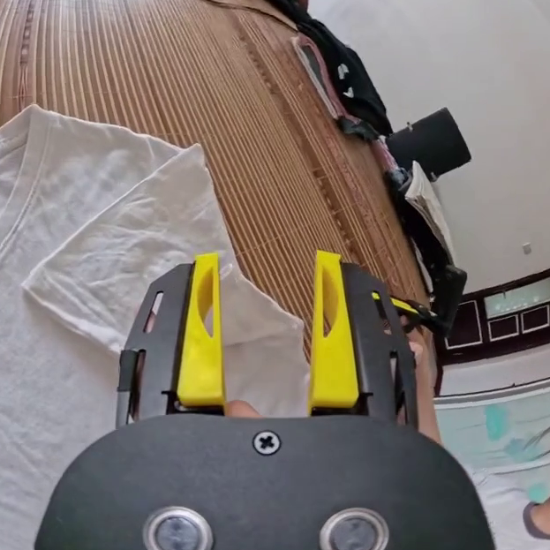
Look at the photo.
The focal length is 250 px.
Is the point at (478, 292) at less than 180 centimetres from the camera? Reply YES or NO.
NO
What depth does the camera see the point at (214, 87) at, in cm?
28.7
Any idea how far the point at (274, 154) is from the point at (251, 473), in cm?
38.4
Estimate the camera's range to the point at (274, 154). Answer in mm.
353
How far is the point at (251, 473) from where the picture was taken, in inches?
1.7
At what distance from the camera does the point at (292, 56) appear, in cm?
45.0
